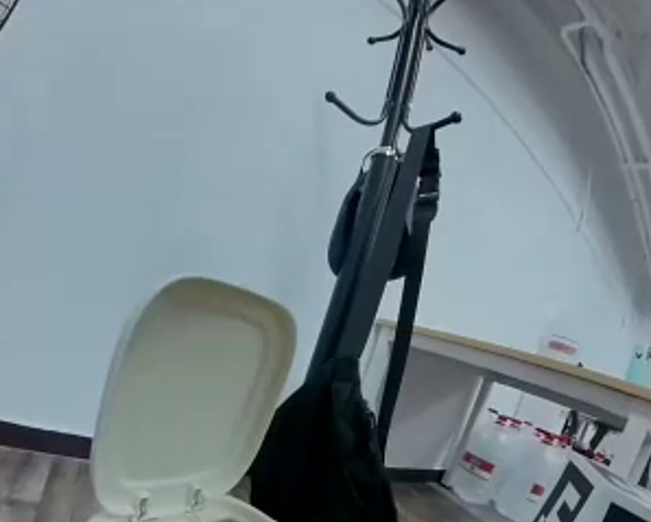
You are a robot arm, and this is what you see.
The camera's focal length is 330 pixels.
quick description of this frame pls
A tilted view of a room with a raised cream lid, a black coat rack with black items hanging on it, and a table with clear red-capped bottles beneath it, against a pale wall.
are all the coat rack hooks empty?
No, there's a black strap hanging from one of them.
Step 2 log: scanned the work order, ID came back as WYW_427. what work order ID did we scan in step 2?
The work order ID scanned was WYW_427.
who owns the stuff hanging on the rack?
Can't tell from the photo.
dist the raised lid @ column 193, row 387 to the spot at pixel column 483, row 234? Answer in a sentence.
The raised lid @ column 193, row 387 and the spot at pixel column 483, row 234 are 1.98 m apart.
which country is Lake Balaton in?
Lake Balaton is in Hungary.
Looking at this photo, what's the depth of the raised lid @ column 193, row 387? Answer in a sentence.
The raised lid @ column 193, row 387 sits 0.26 m from the camera.
